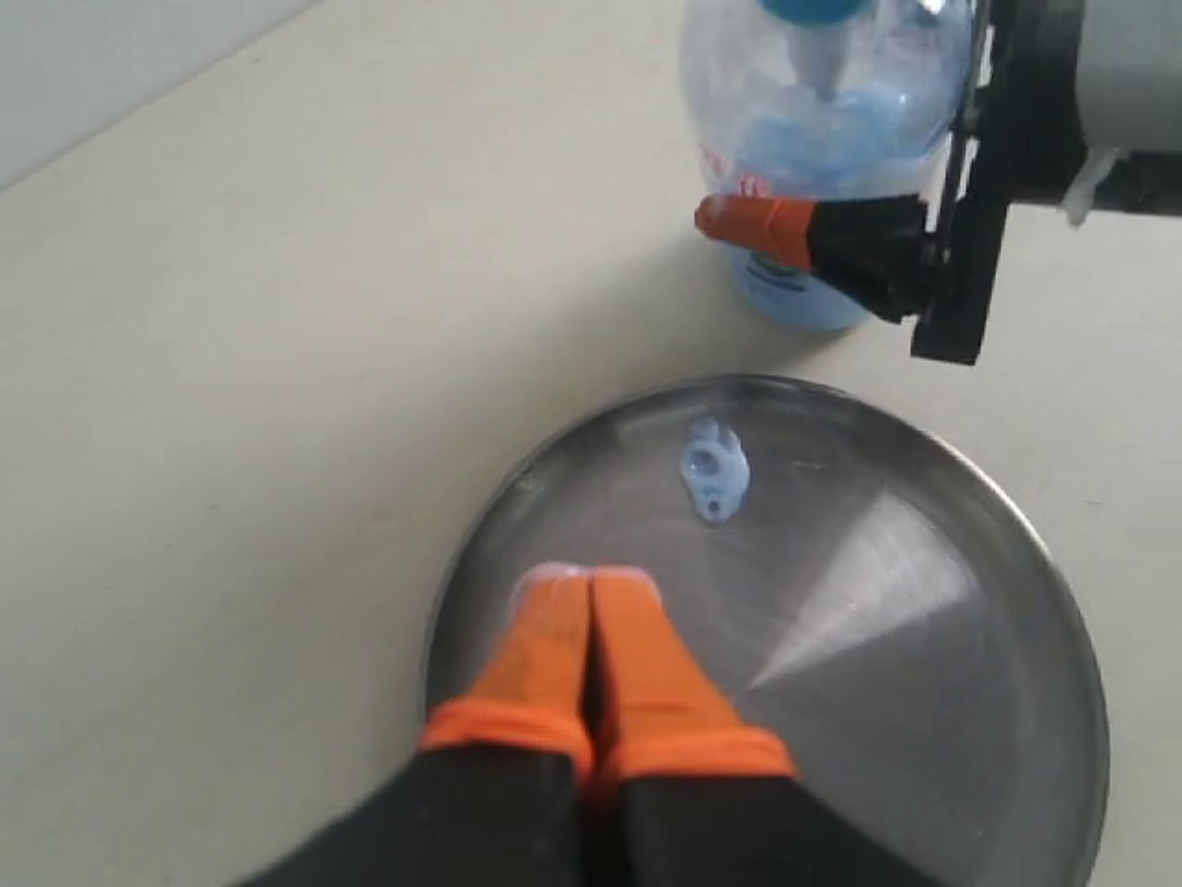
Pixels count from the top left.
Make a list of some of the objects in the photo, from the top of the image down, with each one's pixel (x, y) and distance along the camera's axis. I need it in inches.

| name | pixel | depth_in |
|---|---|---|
| clear plastic bottle | [804, 98] | 10.5 |
| small light blue object | [713, 466] | 15.7 |
| round gray metal tray | [872, 601] | 14.8 |

